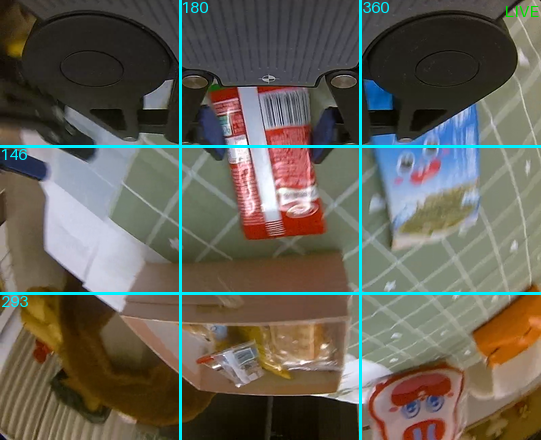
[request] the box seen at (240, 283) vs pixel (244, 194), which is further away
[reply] The box seen at (240, 283) is farther.
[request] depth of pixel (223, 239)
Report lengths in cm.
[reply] 21.4 centimeters or so.
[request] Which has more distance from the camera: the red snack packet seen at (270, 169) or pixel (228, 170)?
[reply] Pixel (228, 170) is further away.
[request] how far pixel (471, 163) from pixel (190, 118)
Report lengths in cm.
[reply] I get 18.7 centimeters.
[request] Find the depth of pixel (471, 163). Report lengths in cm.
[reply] The camera is 14.1 centimeters from pixel (471, 163).
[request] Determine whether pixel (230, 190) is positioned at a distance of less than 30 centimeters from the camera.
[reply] yes
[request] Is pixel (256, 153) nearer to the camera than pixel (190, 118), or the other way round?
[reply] pixel (190, 118)
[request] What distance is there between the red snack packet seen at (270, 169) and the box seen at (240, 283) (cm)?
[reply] It's about 9.9 centimeters.
